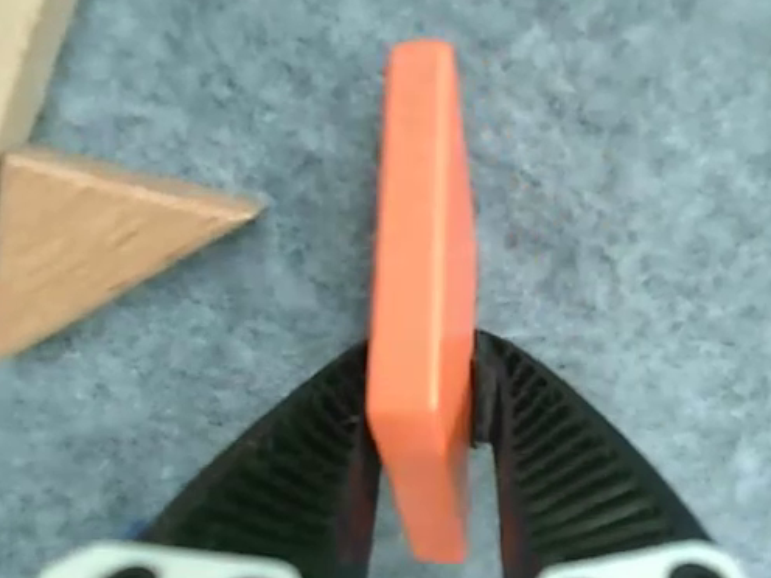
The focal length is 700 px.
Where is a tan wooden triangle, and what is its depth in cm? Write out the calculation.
Location: (83, 243)
Opposite edges: (46, 149), (127, 290)
Size in the image = sqrt((127 - 46)**2 + (290 - 149)**2) = 163 px
Real size ~ 2.9 cm
Distance = focal length * real size / size in the image = 700 * 2.9 / 163 = 12.5 cm
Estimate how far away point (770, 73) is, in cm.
13.0
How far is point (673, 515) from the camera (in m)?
0.09
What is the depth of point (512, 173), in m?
0.13
